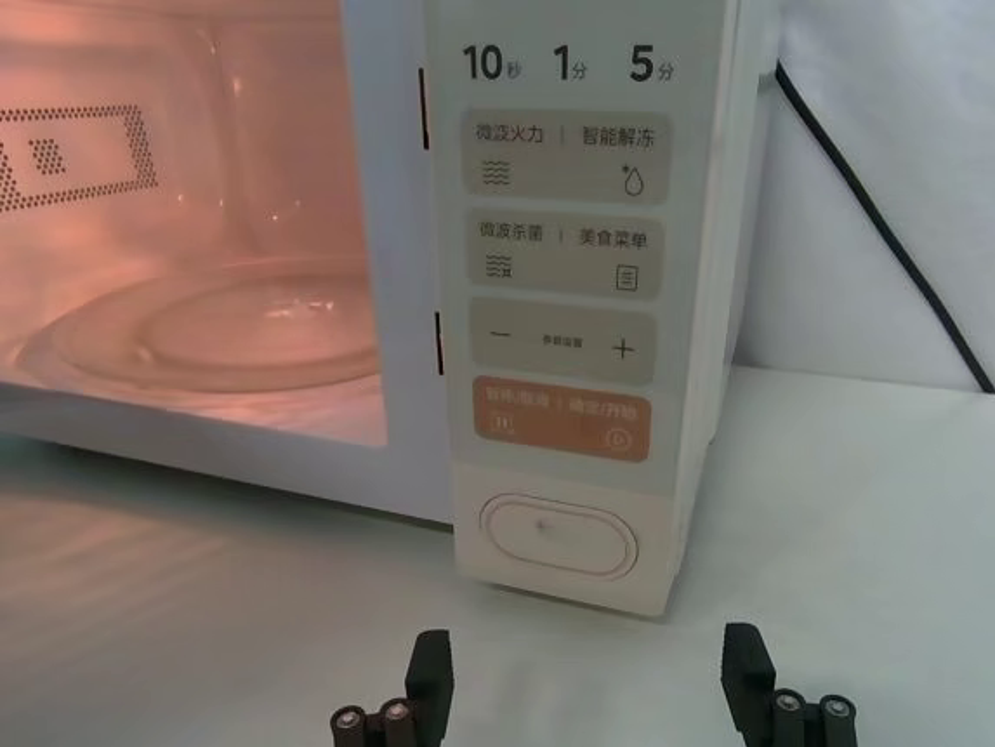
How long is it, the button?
around 57 mm
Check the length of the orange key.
around 59 mm
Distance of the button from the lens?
around 241 mm
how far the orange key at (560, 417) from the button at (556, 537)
around 47 mm
